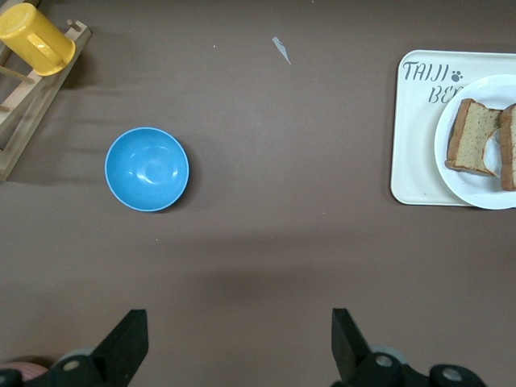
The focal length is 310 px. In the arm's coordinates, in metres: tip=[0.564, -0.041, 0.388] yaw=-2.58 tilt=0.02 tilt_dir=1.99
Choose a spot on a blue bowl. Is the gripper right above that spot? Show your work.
Blue bowl: at (146, 168)
Going straight down, the gripper lands at: (255, 208)
Error right in the image: about -0.186 m
Error up in the image: about 0.073 m
Image right, in the arm's axes = (cos(yaw), sin(yaw)) = (cos(-2.58), sin(-2.58)) = (-0.846, -0.533)
Image up, in the arm's axes = (-sin(yaw), cos(yaw)) = (0.533, -0.846)
Move = error right * image right + error up * image up = -0.186 * (-0.846, -0.533) + 0.073 * (0.533, -0.846) = (0.196, 0.037) m
Target = tip + move = (0.564, -0.041) + (0.196, 0.037) = (0.760, -0.004) m
Distance to move = sqrt(0.196^2 + 0.037^2) = 0.199 m
Lined up (within 0.02 m)? 0.199 >= 0.02, so no
